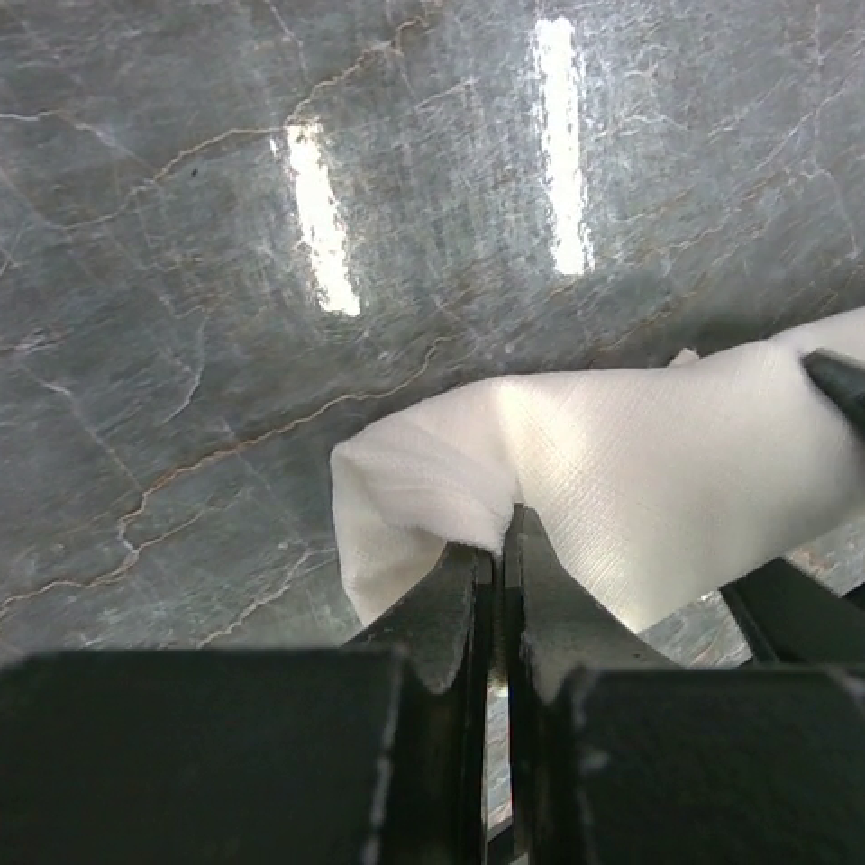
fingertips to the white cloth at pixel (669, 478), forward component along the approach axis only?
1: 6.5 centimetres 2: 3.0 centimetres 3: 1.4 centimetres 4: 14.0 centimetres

3: 1.4 centimetres

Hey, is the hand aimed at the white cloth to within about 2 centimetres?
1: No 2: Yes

1: No

